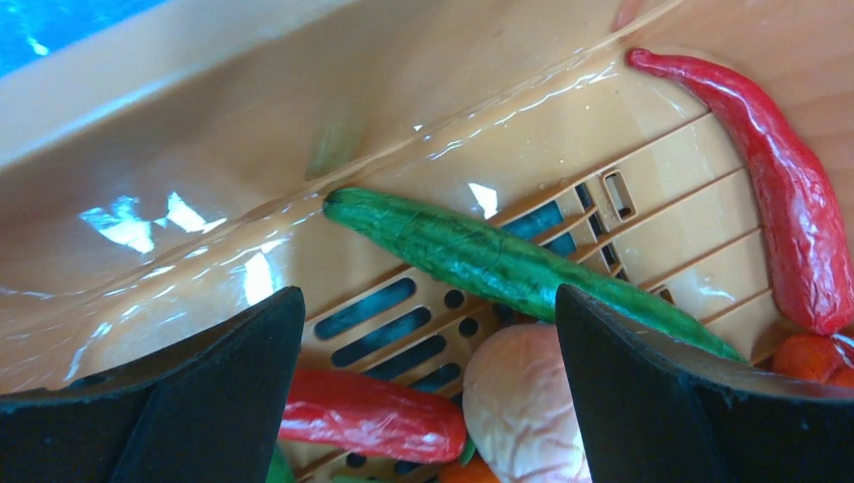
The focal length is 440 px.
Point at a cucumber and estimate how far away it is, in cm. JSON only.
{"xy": [472, 256], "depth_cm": 17.0}
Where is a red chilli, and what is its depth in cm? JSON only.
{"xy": [811, 271], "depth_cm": 19.2}
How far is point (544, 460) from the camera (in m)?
0.14
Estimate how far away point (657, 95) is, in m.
0.20
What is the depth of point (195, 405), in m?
0.08
